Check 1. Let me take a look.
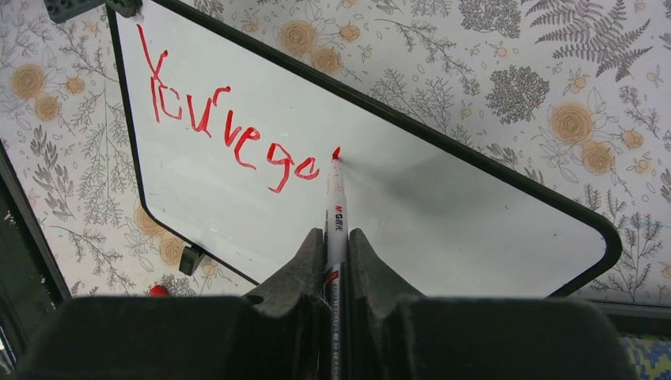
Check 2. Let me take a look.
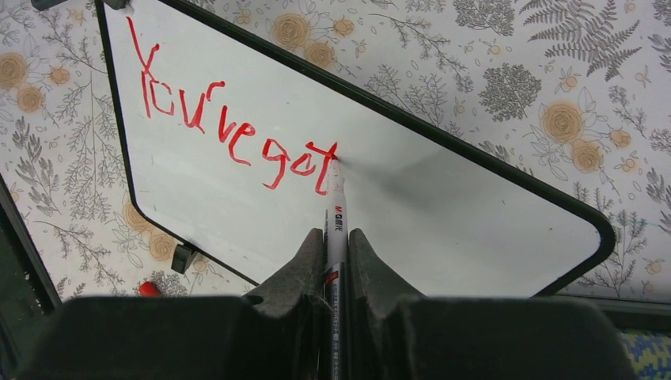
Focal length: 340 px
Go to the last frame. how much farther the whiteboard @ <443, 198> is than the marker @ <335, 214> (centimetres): 3.5
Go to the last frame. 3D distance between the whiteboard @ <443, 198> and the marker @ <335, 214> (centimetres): 6.6
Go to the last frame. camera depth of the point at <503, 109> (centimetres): 33.9
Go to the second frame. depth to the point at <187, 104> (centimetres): 20.9
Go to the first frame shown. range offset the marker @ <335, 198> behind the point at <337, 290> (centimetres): 4.8
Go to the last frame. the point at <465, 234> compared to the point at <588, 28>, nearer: point at <465, 234>
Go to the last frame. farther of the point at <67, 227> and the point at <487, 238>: point at <67, 227>
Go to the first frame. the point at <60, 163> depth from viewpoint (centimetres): 36.3
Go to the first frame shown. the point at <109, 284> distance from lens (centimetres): 34.6
